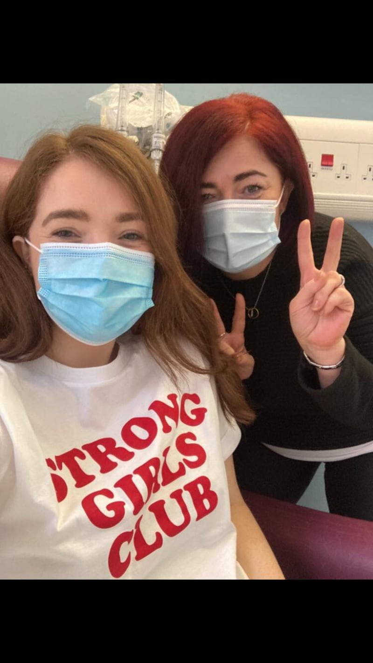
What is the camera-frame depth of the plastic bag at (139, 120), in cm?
148.0
